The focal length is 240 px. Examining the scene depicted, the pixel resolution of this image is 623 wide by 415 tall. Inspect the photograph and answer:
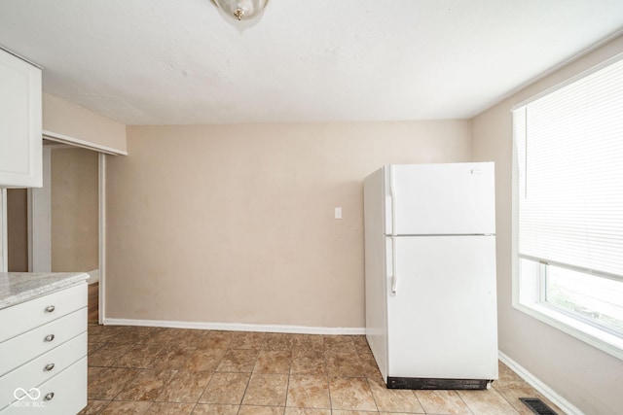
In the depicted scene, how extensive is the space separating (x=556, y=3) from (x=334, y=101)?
137 cm

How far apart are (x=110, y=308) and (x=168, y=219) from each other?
1.25m

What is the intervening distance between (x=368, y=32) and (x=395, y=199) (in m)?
1.05

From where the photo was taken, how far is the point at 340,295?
258 centimetres

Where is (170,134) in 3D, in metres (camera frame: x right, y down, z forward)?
(-1.60, -0.83, 2.70)

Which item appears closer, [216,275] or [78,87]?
[78,87]

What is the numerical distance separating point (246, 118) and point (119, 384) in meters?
2.52

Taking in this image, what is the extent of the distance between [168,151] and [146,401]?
2301mm

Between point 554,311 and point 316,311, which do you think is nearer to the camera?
point 554,311

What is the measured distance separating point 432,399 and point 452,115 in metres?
2.50

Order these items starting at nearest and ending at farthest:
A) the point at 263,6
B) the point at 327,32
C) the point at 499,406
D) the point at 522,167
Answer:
the point at 263,6, the point at 327,32, the point at 499,406, the point at 522,167

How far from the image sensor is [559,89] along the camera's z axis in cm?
163

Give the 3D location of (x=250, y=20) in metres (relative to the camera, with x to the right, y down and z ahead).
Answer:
(-0.31, -0.94, 1.20)

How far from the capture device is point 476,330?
1713mm

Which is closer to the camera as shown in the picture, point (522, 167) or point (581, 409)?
point (581, 409)

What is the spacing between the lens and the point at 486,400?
167cm

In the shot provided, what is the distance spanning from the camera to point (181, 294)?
105 inches

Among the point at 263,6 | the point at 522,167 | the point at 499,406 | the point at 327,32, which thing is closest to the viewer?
the point at 263,6

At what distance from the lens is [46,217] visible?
132 inches

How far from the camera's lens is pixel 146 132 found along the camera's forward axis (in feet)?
8.88

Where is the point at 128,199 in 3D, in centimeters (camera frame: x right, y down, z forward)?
(-210, -9, 271)

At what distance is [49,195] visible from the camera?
3.43 m

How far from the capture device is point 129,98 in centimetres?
205
